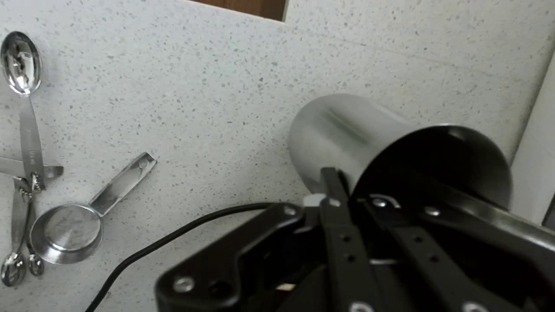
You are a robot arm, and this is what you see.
Please report the distance between the lens and the point at (530, 189). (in millimeters) Leave out the unit. 341
Looking at this photo, what's the depth of the point at (285, 166), in millimeters? Leave out the unit. 327
Which is nearer to us in this shot, the point at (270, 68) or the point at (498, 235)? point at (498, 235)
So is the point at (442, 219) further from the camera than 90 mm, would you say? yes
